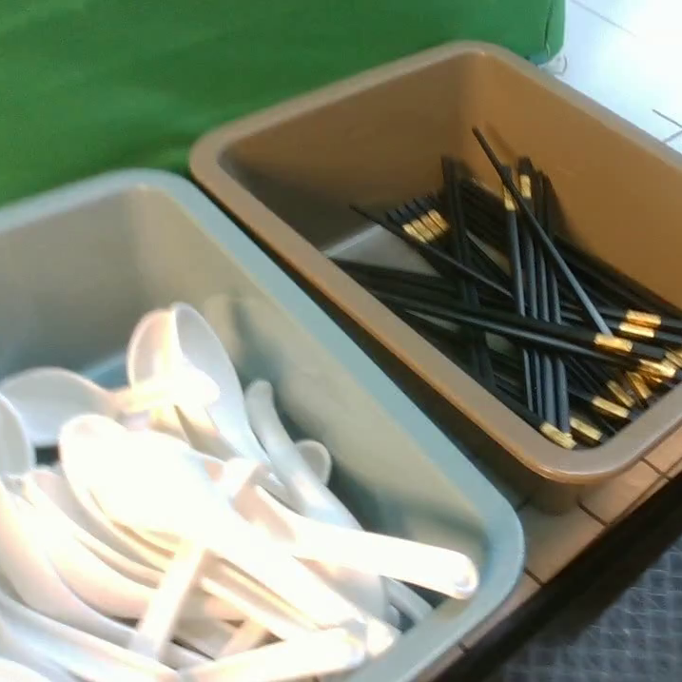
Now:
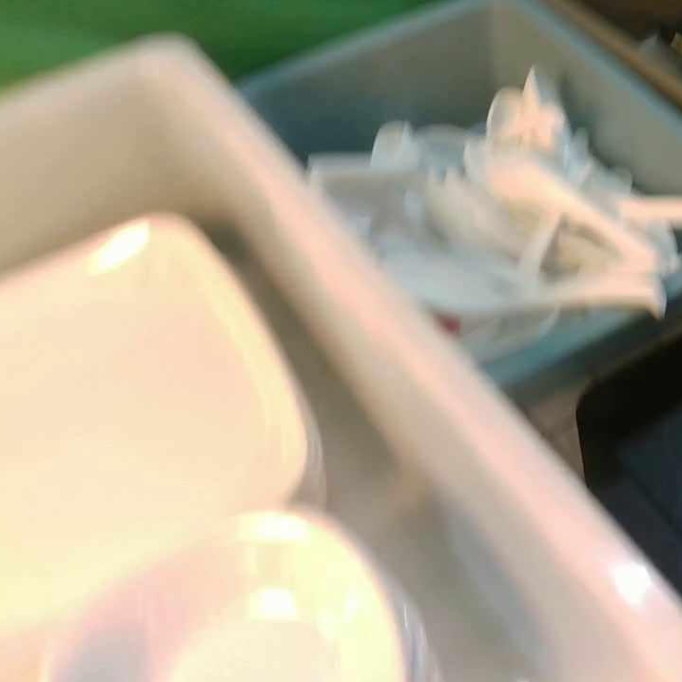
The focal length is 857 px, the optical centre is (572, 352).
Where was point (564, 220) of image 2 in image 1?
[209, 560]
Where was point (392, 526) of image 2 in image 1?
out of view
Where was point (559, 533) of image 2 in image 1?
out of view
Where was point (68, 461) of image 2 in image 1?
out of view
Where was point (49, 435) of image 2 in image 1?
out of view
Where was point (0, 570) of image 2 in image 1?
out of view
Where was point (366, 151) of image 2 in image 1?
out of view
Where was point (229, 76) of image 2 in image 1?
out of view
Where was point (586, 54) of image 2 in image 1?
[262, 284]
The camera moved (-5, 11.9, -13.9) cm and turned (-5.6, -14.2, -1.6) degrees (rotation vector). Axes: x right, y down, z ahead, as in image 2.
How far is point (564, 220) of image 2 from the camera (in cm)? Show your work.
Match in image 1: (209, 560)
Lens distortion: small
Without the rotation = (209, 560) rotated by (5.6, 14.2, 1.6) degrees = (440, 455)
Disparity in y = 455 - 220 = 235 px
Pixels from centre = 455 - 352 = 103 px
Depth = (focal length * move down - pixels from centre * move ahead) / disparity = (857 * 11.9 - 103 * (-13.9)) / 235 = (10198.3 - (-1431.7)) / 235 = 11630 / 235 = 49.5 cm
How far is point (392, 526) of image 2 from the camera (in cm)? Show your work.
Match in image 1: out of view, so can't triangulate
Depth by eye ~ 45.4 cm
